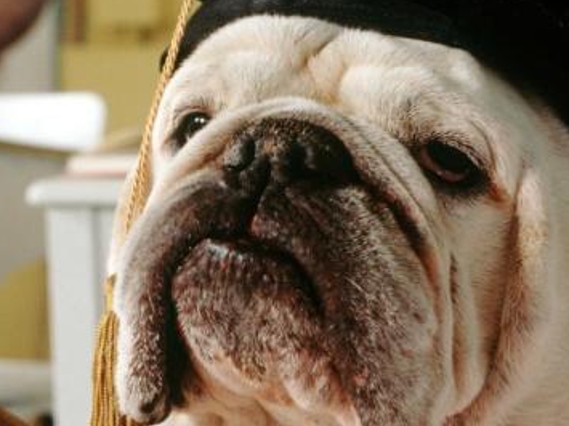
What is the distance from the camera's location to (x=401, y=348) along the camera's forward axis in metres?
0.63

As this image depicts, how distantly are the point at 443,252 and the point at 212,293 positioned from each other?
0.11 meters

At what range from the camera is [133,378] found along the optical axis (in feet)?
2.21

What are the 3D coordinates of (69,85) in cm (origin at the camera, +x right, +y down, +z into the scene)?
(-62, -37, 402)

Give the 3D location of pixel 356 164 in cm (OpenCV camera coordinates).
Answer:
(3, -2, 65)

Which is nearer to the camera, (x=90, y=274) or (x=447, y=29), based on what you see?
(x=447, y=29)

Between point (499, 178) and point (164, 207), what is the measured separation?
17 centimetres

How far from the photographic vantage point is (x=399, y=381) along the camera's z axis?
0.63 meters

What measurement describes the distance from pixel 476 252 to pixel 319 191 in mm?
88

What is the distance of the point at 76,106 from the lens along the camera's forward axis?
9.21 feet

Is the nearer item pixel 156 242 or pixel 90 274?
pixel 156 242

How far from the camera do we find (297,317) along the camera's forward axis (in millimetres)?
644

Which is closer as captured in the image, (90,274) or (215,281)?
(215,281)

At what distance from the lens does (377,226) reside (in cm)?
64

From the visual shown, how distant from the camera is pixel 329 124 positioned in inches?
25.9

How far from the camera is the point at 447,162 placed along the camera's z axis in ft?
2.18

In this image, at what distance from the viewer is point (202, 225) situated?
66 centimetres

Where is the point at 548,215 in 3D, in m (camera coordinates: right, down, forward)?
(0.13, 0.00, 0.66)

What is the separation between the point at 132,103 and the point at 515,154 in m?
3.33

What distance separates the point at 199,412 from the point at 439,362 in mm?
138

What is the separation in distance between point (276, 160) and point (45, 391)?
1.76 metres
